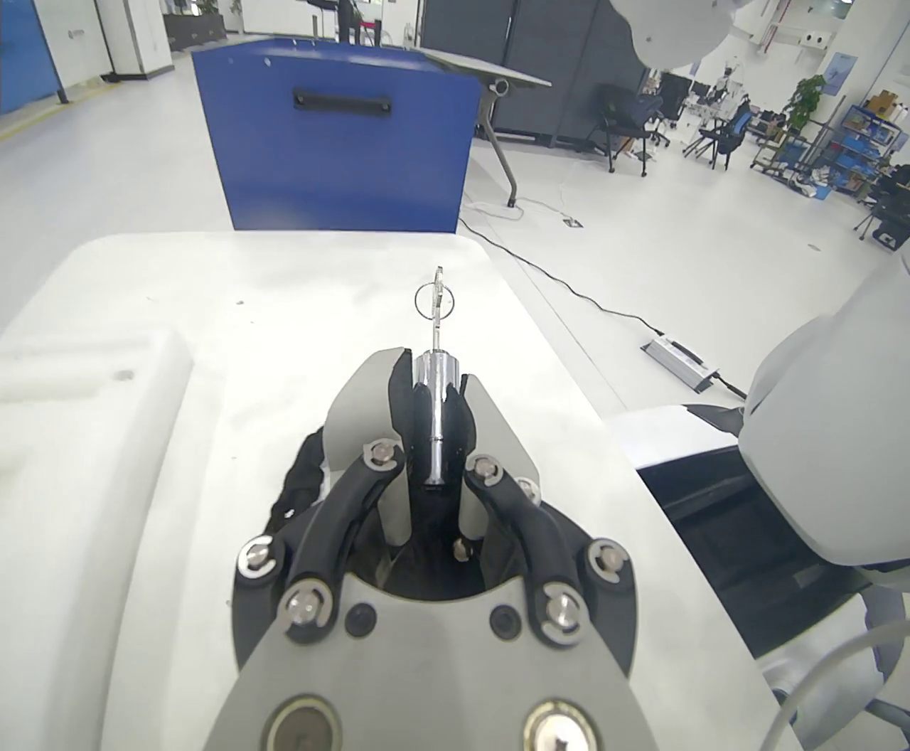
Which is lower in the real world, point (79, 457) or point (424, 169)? Point (79, 457).
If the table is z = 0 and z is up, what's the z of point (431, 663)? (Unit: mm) Approximately 182 mm.
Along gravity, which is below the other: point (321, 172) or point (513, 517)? Point (321, 172).
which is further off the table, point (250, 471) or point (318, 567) Point (318, 567).
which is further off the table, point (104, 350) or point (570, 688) Point (570, 688).
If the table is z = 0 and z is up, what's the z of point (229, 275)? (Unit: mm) Approximately 0 mm.
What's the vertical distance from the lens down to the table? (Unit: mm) Approximately 251 mm.
